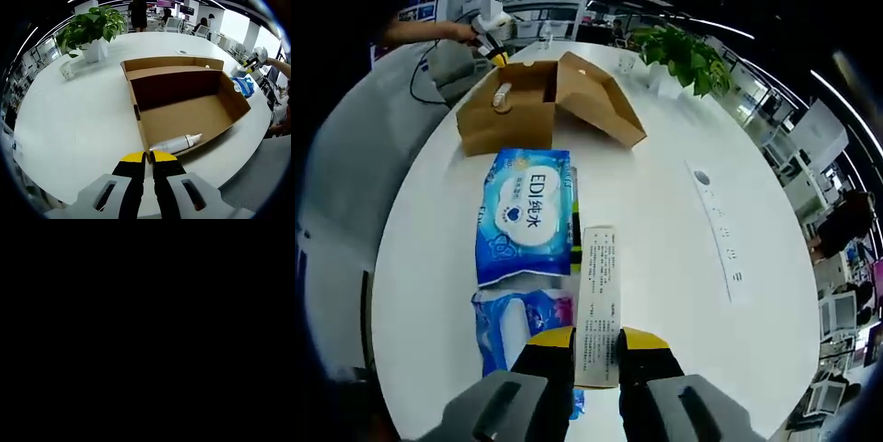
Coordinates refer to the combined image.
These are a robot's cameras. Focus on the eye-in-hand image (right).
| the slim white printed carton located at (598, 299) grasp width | 2.6 centimeters |
